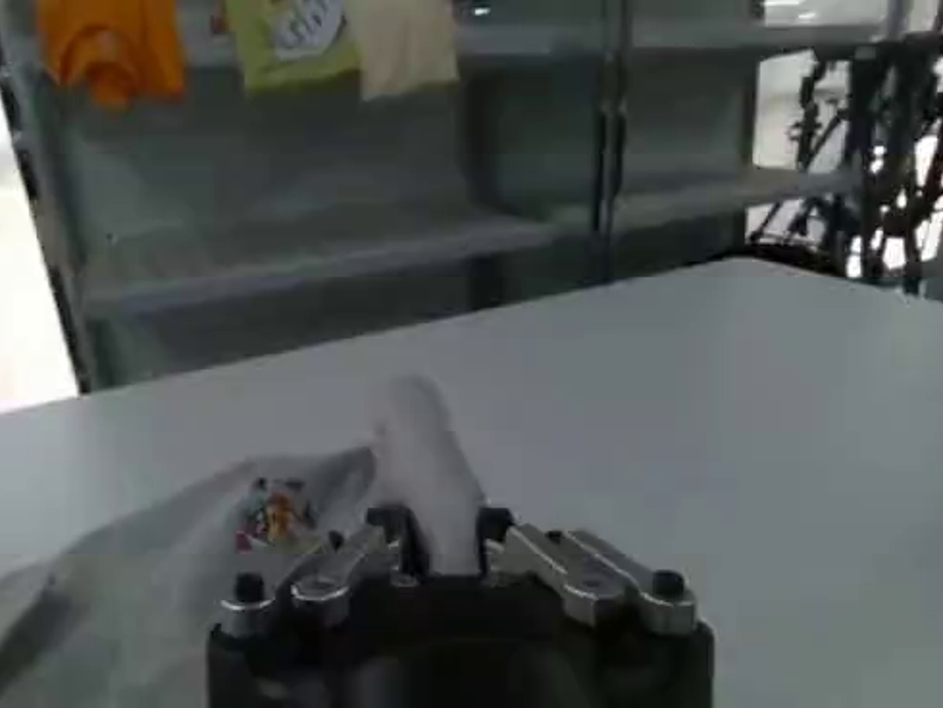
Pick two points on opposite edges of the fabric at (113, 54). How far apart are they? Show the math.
Physical span ≈ 18.7 cm
Endpoints: (43, 54), (183, 54)
Apparent span = 183 - 43 = 140 px
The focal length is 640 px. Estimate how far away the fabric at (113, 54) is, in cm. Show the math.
Depth = focal length * physical span / apparent span = 640 * 18.7 / 140 = 85.5 cm
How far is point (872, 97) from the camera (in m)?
1.82
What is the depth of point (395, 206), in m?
1.51
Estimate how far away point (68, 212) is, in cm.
127.2
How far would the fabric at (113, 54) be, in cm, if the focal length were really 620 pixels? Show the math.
Depth = focal length * physical span / apparent span = 620 * 18.7 / 140 = 82.8 cm
